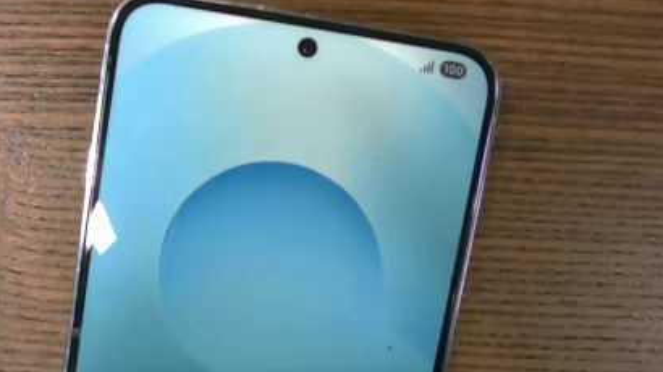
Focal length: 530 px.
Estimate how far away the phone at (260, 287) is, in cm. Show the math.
Actual size: about 7.1 cm
Endpoints: (79, 259), (453, 317)
Apparent size = sqrt((453 - 79)^2 + (317 - 259)^2) = 378 px
Depth = focal length * actual size / apparent size = 530 * 7.1 / 378 = 10.0 cm
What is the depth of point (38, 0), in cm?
9.8
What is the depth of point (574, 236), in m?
0.105
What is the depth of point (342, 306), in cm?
9.8
